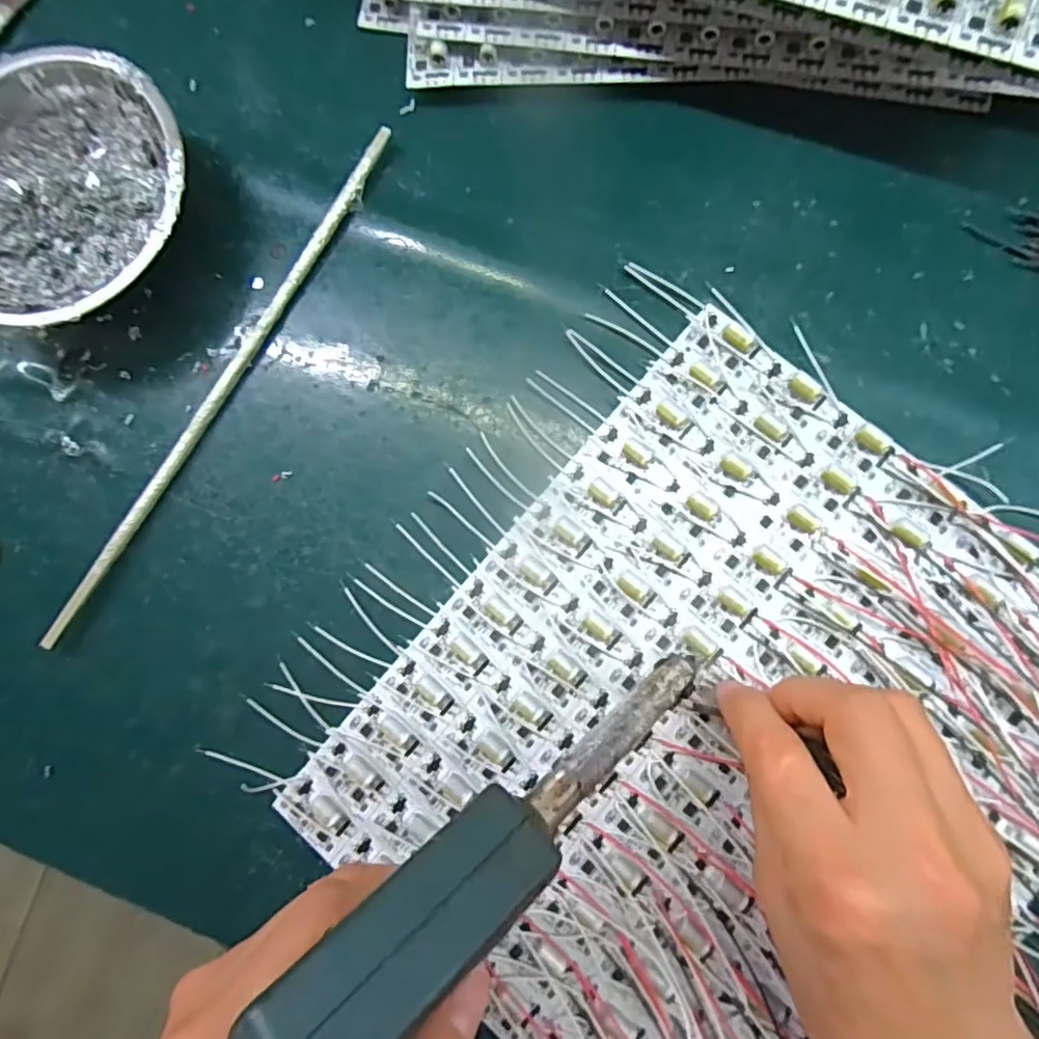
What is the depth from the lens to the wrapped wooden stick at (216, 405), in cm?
29.2
